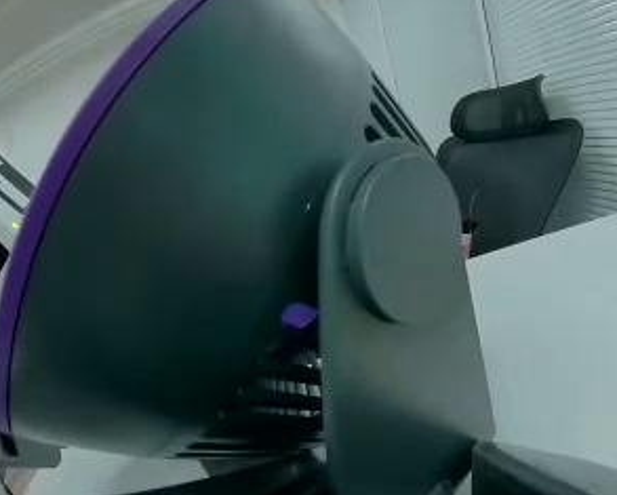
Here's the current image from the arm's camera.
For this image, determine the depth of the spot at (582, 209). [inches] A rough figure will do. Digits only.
26
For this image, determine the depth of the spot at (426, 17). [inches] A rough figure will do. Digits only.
51
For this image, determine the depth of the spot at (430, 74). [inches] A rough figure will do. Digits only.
56
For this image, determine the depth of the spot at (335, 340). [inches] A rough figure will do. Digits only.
3
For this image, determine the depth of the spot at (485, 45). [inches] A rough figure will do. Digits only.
36
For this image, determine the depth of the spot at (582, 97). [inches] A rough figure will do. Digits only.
23
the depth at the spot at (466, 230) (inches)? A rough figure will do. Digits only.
27
